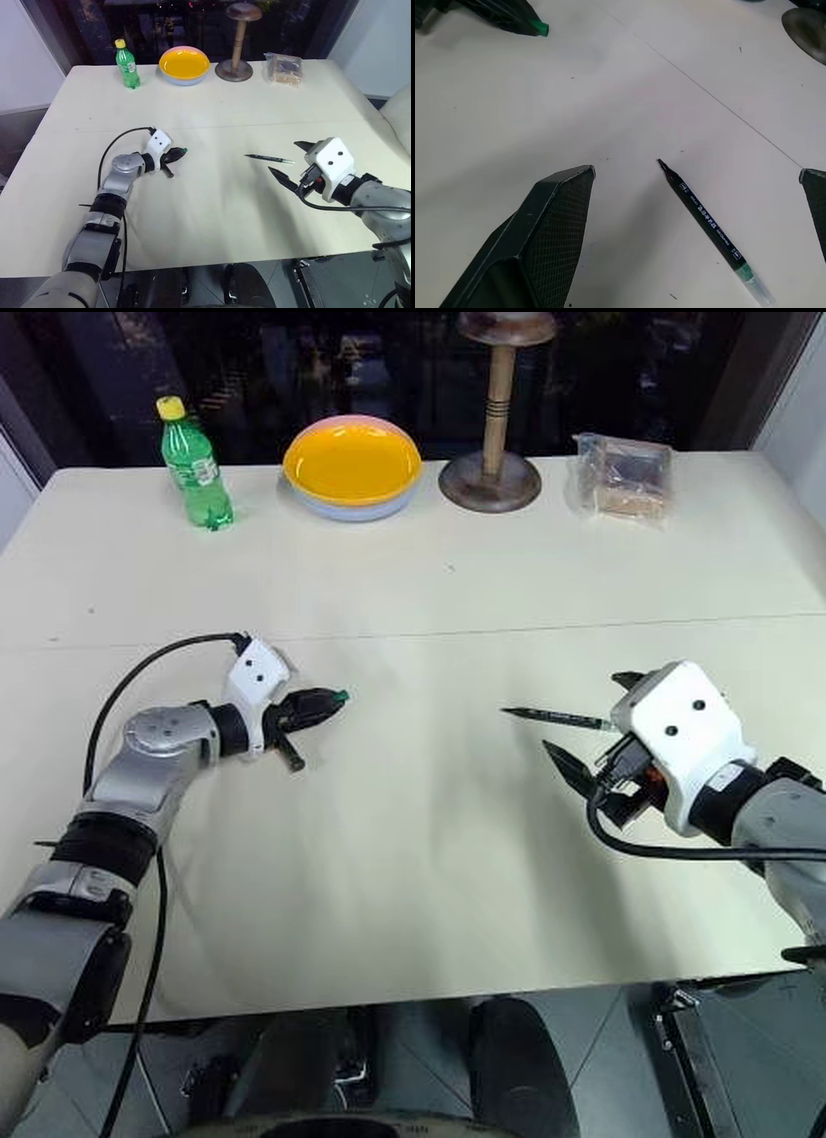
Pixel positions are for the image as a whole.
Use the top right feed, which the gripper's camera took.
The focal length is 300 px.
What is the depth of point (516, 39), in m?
0.276
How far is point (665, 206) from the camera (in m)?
0.235
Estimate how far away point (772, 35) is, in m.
0.470
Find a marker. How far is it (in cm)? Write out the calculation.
Position in the image: (706, 225)
Endpoints: (660, 158), (769, 305)
Span in the image = sqrt((769 - 660)^2 + (305 - 158)^2) = 183 px
Real span: about 13.9 cm
Distance from the camera = focal length * real span / span in the image = 300 * 13.9 / 183 = 22.8 cm
